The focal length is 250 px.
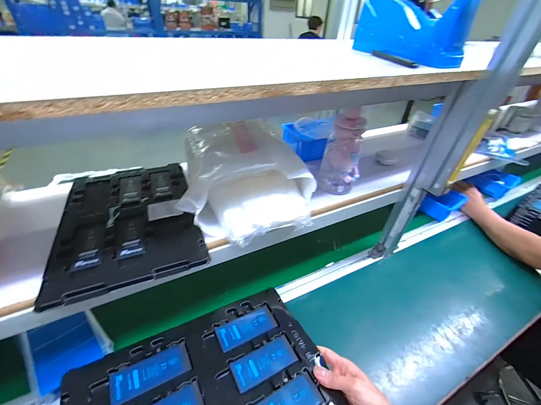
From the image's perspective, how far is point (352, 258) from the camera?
727 mm

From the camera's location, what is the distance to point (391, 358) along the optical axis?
1.746 ft

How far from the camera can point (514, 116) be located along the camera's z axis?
2.841ft

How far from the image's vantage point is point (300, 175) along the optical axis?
1.507 feet

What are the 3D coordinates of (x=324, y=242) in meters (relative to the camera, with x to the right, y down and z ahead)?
(0.166, 0.123, 0.776)

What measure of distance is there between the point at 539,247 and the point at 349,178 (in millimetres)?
673

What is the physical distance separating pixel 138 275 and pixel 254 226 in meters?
0.191

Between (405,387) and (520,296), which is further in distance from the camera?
(520,296)

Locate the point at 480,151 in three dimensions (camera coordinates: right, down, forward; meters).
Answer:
(0.631, -0.154, 0.760)

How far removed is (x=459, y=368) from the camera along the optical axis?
20.24 inches

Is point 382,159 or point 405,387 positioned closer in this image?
point 405,387

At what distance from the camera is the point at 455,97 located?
1.551 ft

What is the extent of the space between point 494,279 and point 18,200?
1.195 metres

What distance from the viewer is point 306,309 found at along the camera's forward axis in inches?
25.44

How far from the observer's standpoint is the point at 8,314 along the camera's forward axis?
339 millimetres

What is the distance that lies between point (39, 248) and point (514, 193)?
4.996 feet

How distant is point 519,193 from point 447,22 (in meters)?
0.986

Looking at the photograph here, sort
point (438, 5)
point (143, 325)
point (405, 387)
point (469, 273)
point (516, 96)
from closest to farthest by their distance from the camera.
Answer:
point (438, 5)
point (405, 387)
point (143, 325)
point (469, 273)
point (516, 96)

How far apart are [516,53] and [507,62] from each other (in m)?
0.013

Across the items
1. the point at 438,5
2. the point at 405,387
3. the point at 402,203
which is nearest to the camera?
the point at 438,5

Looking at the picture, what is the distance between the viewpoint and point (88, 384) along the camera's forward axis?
0.331 meters

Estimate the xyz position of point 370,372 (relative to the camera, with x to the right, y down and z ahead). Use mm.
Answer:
(203, 346, 515)
